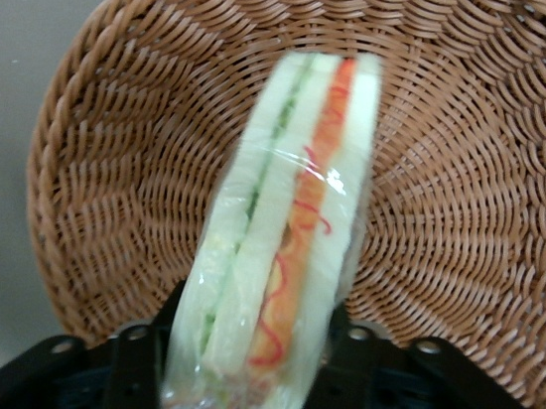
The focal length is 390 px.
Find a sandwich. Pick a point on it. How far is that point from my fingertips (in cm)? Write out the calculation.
Where the fingertips would meet: at (260, 299), depth ≈ 16.3 cm
Sandwich: at (286, 220), depth ≈ 12.7 cm
Ahead = object depth - fingertip depth = 12.7 - 16.3 = -3.6 cm
Right of the fingertips ≈ 1.1 cm
Down from the fingertips ≈ -3.8 cm
Distance = √(ahead² + right² + down²) = √((-3.6)² + 1.1² + (-3.8)²) = 5.3 cm
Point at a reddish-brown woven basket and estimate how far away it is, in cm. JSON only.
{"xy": [465, 131], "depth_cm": 19.7}
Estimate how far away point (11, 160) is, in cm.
24.1
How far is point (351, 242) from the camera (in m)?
0.133
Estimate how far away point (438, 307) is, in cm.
22.3
